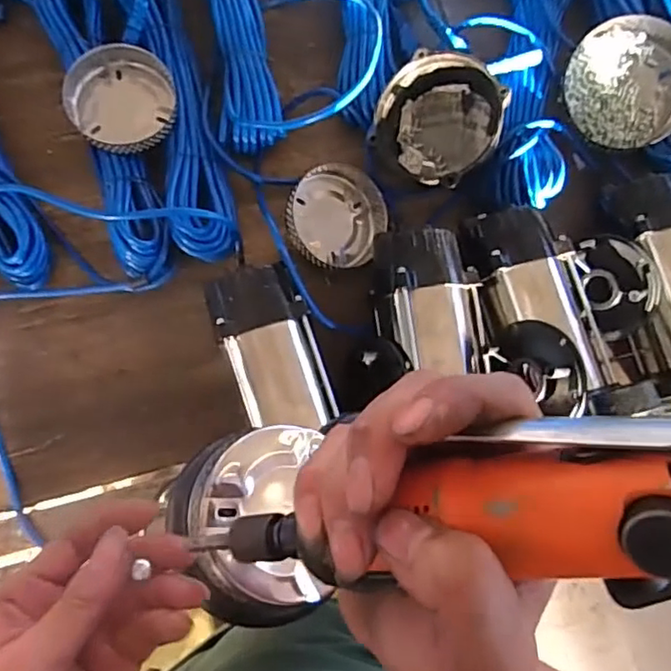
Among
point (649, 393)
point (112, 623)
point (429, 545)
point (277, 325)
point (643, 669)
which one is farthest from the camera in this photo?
point (643, 669)

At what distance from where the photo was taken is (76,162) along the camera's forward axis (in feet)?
2.180

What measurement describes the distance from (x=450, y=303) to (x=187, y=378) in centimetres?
27.7

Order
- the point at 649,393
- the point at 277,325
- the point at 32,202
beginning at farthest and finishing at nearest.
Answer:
the point at 32,202, the point at 277,325, the point at 649,393

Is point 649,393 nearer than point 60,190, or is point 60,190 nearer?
point 649,393

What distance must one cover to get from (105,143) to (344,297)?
294mm

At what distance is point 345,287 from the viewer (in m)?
0.641

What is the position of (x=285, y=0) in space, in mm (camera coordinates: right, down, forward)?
(-59, -394, 698)

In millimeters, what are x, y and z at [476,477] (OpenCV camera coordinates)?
(42, 43, 180)

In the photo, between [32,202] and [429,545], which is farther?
[32,202]

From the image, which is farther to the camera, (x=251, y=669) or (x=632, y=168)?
(x=632, y=168)

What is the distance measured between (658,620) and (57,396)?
1.518 meters

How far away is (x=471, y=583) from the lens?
0.156 meters

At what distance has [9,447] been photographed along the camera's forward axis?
23.38 inches

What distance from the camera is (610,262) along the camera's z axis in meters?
0.603

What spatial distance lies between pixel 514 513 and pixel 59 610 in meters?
0.207

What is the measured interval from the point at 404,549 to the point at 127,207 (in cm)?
51.6

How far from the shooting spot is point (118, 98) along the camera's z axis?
0.624 metres

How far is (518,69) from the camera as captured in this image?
661 millimetres

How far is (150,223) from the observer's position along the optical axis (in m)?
0.596

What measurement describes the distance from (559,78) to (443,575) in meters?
0.668

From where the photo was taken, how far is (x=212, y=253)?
0.601 m

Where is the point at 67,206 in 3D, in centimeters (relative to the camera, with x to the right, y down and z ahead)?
(-27.6, -13.3, 61.2)
